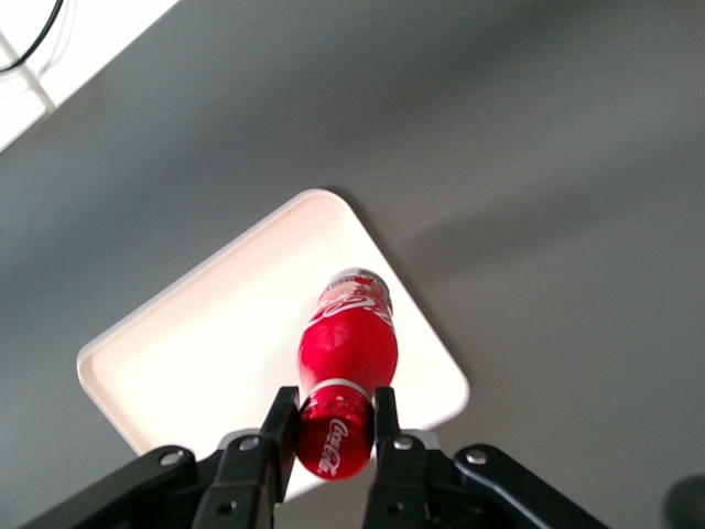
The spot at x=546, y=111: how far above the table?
0.0 centimeters.
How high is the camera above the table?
39.2 centimeters.
